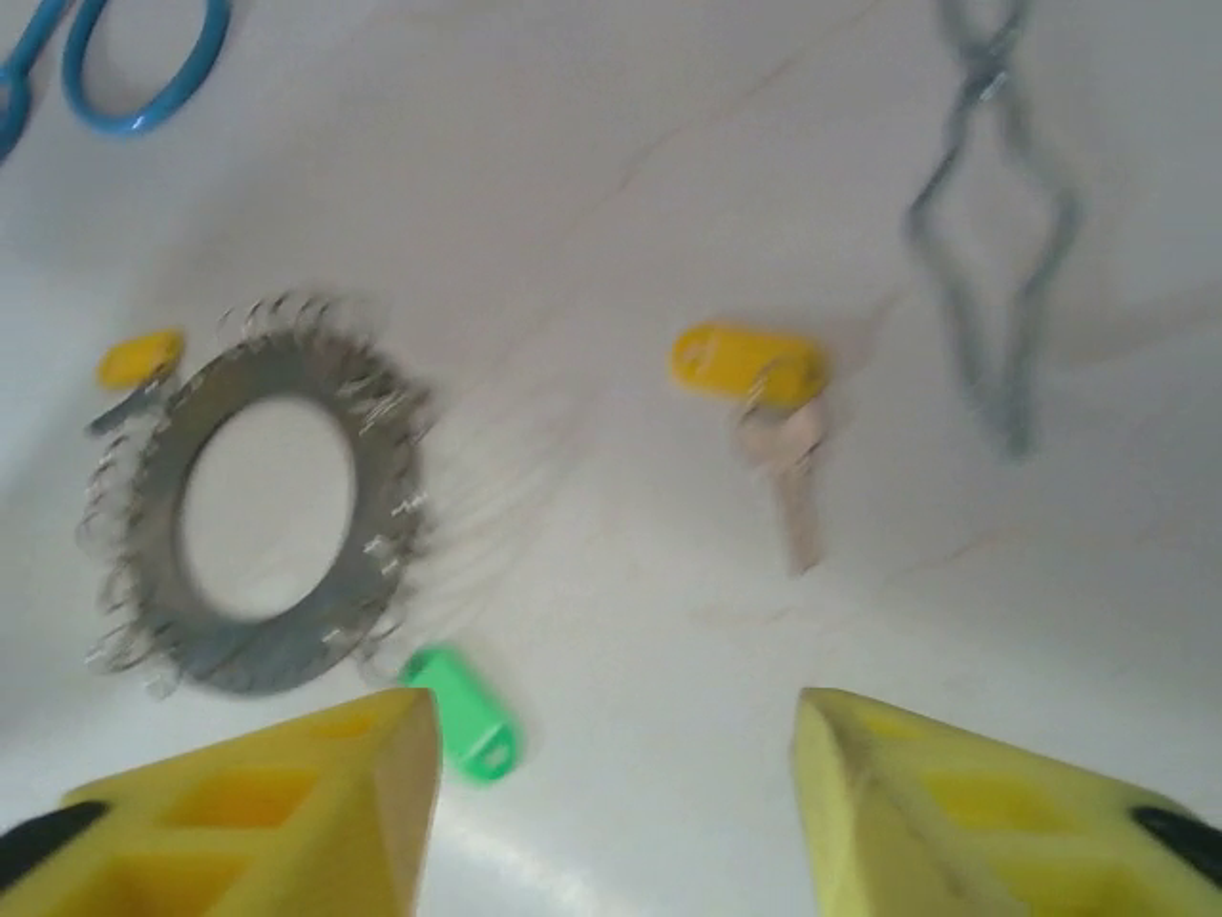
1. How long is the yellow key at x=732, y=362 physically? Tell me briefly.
49 mm, roughly.
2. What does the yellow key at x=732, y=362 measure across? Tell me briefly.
22 mm
